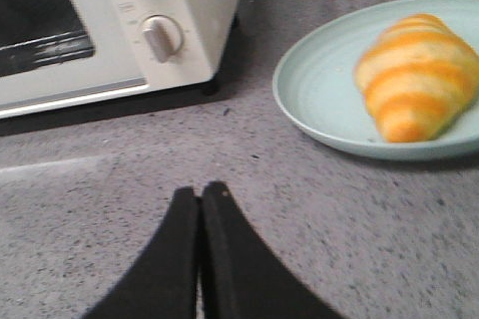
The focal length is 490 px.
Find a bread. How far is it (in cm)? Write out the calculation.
Location: (418, 77)
Edges: (374, 119), (457, 36)
Apparent size = sqrt((457 - 374)^2 + (119 - 36)^2) = 117 px
Real size ≈ 7.6 cm
Distance = focal length * real size / apparent size = 490 * 7.6 / 117 = 31.8 cm
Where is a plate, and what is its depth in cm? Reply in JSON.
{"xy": [316, 92], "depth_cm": 40.0}
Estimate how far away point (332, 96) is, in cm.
38.9
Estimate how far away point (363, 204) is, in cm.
29.1
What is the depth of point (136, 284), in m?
0.074
